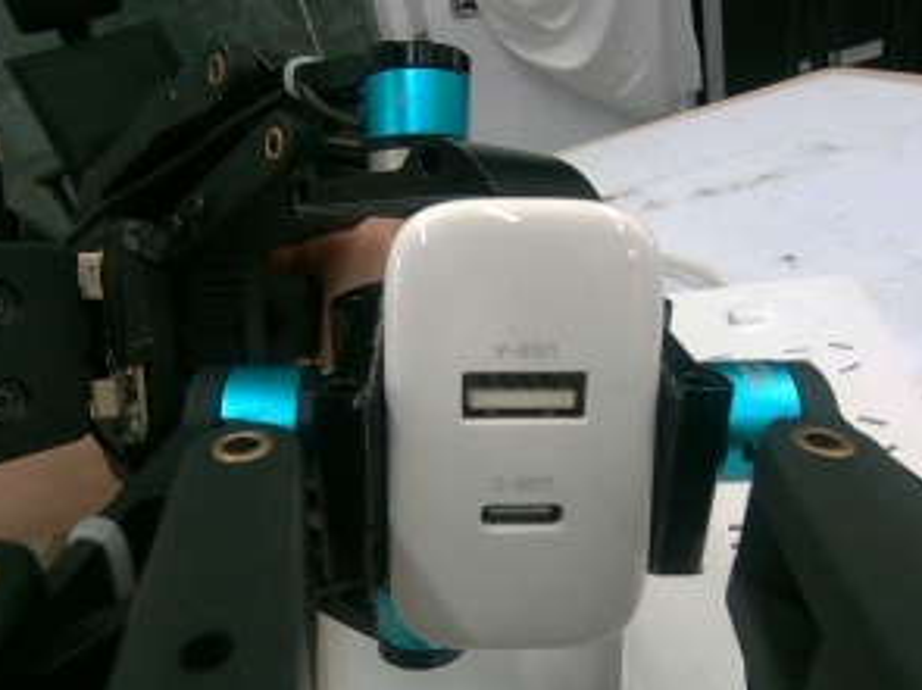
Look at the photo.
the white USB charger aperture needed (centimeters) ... 3.4
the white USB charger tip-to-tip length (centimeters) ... 5.8
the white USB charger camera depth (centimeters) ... 8.3
